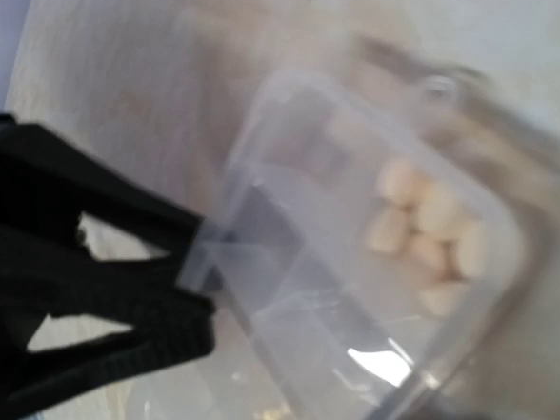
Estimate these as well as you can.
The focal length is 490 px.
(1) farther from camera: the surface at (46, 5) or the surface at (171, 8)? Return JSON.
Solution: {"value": "surface at (46, 5)"}
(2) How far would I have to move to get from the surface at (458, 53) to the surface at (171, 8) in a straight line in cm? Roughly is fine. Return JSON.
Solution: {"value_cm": 15}
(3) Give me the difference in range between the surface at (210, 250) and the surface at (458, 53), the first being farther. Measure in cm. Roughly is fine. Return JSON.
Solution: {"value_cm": 4}
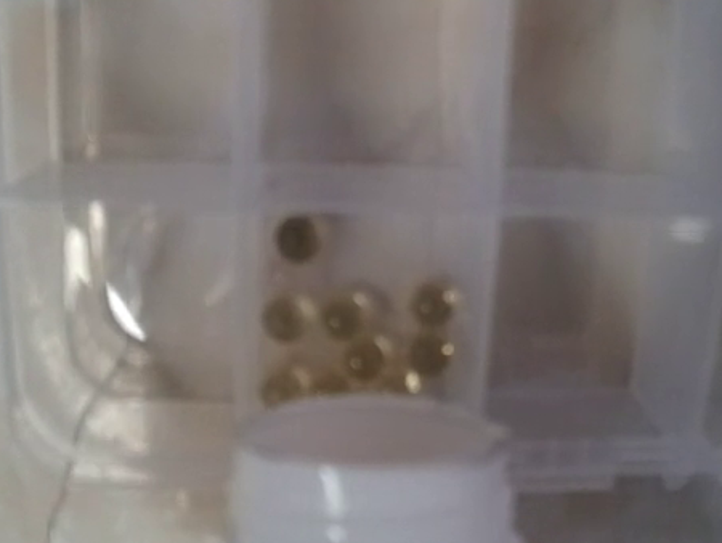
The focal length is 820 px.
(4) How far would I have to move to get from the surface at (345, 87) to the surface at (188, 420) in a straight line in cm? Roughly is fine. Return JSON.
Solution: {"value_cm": 5}
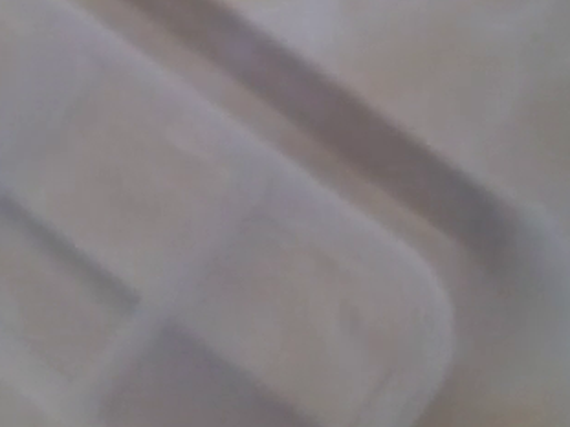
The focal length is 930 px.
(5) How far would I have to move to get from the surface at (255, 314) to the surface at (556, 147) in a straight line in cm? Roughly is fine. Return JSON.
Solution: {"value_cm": 4}
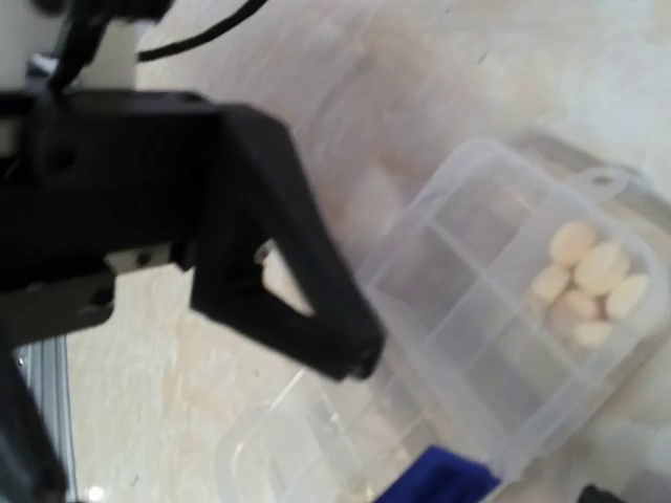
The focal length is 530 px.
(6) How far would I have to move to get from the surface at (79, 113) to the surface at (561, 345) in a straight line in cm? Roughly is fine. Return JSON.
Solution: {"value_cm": 13}
